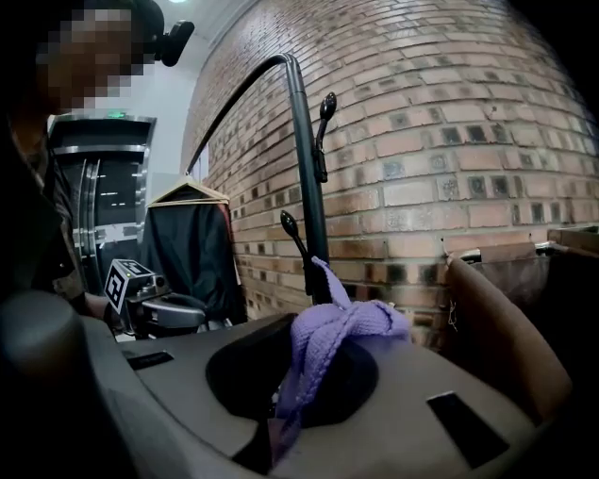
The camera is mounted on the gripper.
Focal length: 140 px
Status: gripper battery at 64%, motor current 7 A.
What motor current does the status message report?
7 A
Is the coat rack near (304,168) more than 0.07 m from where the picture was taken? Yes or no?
yes
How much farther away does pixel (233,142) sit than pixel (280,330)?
0.590 m
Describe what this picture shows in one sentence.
A fisheye view shows a purple woven strap in front of a black rack by a brick wall, with dark clothing on a wooden hanger and a person with a blurred face at the left.
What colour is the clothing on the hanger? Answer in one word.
Black
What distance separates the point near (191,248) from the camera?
0.615 m
